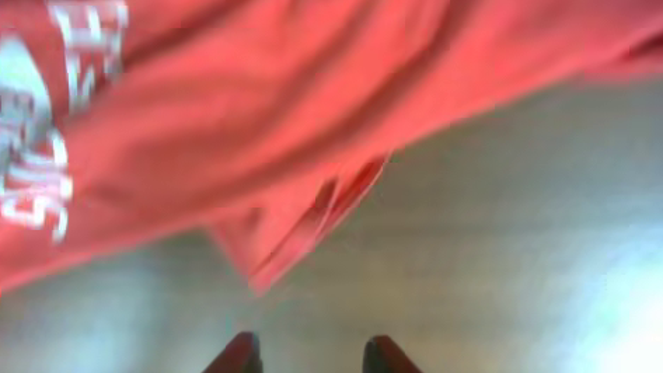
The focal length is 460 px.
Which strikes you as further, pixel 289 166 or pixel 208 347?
pixel 208 347

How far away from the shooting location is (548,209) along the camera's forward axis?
267 mm

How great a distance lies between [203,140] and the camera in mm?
303

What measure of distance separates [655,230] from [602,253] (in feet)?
0.095

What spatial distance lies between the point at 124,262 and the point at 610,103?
1.117ft

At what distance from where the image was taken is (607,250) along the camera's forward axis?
265 mm

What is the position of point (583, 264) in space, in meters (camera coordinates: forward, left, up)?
(0.270, -0.147, -0.045)

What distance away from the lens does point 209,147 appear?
0.303m

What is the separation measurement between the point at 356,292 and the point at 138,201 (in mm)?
169

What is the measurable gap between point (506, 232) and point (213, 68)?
208 millimetres

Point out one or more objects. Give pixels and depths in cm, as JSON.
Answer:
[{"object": "cloth", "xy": [217, 93], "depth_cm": 29.3}]

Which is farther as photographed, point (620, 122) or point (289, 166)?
point (289, 166)

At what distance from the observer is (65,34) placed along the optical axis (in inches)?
11.92

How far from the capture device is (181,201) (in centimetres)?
31.5

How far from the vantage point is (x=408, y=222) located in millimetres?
288

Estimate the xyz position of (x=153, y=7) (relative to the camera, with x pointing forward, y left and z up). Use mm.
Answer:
(286, 114, 115)

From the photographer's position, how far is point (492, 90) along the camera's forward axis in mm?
258

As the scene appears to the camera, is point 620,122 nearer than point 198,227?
Yes
